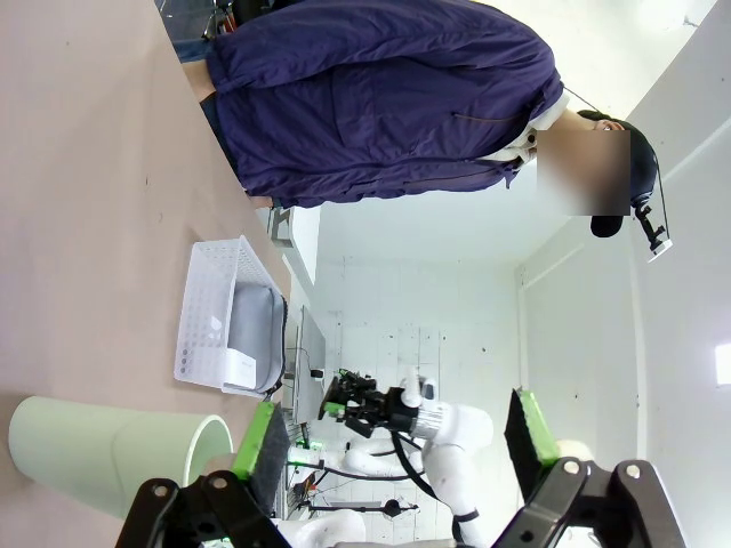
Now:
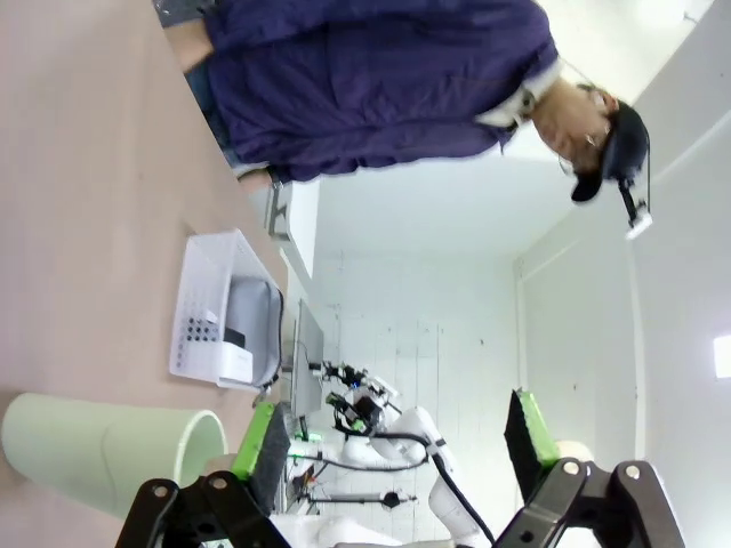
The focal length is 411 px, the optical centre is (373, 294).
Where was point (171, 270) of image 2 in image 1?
[177, 276]
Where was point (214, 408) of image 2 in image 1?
[220, 413]
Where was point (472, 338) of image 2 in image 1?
[473, 345]
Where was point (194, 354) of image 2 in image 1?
[199, 360]
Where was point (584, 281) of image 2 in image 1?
[585, 288]
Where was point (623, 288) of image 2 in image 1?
[624, 295]
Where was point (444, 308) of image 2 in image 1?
[446, 315]
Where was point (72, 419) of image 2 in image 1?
[80, 423]
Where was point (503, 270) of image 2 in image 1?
[504, 276]
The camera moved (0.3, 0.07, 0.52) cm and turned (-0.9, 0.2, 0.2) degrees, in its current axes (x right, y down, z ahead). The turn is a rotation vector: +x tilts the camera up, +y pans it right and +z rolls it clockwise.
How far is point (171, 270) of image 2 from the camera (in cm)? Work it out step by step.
Same point in image 1: (177, 276)
Lens distortion: too large to triangulate
Depth ≈ 50.3 cm
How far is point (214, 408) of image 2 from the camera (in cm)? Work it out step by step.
Same point in image 1: (220, 413)
Lens distortion: too large to triangulate
Depth ≈ 64.5 cm
